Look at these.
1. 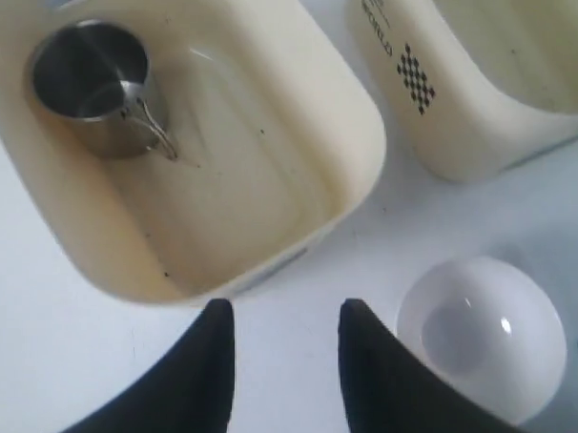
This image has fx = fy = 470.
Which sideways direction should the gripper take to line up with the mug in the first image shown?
left

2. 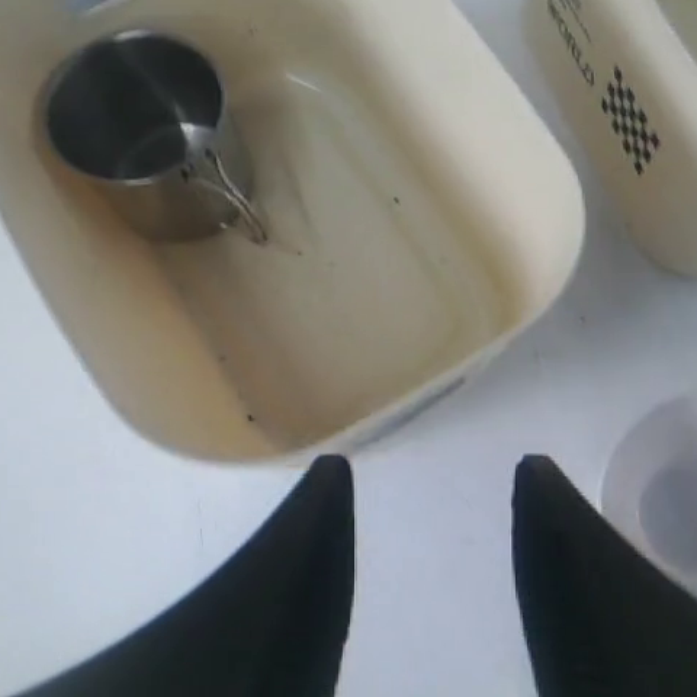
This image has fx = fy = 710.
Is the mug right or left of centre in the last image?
left

